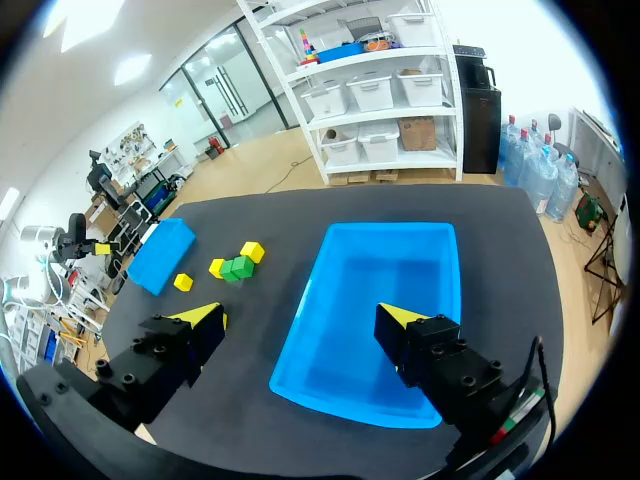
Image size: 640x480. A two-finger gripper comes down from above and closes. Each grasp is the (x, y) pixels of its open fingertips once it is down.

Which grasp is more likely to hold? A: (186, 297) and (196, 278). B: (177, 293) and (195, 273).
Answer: B

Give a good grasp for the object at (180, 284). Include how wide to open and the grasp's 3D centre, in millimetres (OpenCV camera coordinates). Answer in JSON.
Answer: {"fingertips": [[183, 298], [190, 271]], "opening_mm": 77, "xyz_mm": [-282, 122, 431]}

